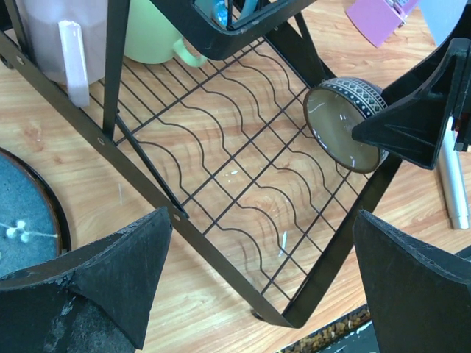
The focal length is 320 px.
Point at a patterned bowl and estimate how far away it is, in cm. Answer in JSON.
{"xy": [344, 101], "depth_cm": 34.0}
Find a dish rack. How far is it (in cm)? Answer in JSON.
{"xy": [197, 130], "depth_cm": 38.7}
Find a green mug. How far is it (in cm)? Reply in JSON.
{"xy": [154, 43], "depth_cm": 34.2}
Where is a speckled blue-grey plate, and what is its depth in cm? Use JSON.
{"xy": [6, 231], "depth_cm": 24.0}
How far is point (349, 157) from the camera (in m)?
0.38
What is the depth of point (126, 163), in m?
0.29
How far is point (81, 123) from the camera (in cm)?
29.4
